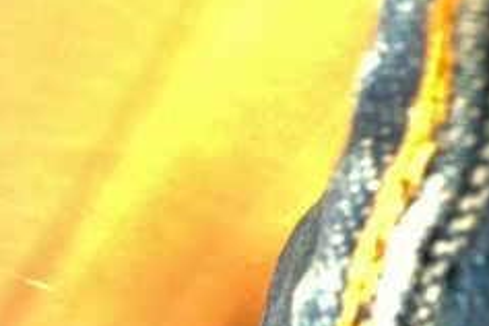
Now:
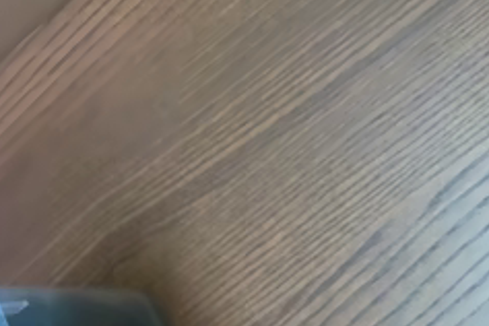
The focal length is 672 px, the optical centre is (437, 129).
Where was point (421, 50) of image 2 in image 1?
out of view
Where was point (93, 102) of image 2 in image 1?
[205, 167]
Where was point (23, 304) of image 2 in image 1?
out of view
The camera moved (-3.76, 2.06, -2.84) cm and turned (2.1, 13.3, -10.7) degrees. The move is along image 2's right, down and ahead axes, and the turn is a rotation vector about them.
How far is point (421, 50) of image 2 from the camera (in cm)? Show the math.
Same point in image 1: out of view, so can't triangulate
Depth ≈ 39.3 cm
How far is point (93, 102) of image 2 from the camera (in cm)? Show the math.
Same point in image 1: (205, 167)
Lens distortion: small
Corrected for the turn = (205, 167) rotated by (-2.1, -13.3, 10.7) degrees = (6, 133)
Shift in x = 6 − 93 = -87 px
Pixels from centre = 6 − 437 = -431 px
Depth = (focal length × move right − pixels from centre × move ahead) / shift = (672 × (-3.76) − (-431) × (-2.84)) / (-87) = (-2526.72 − 1224.04) / (-87) = -3750.76 / (-87) = 43.1 cm
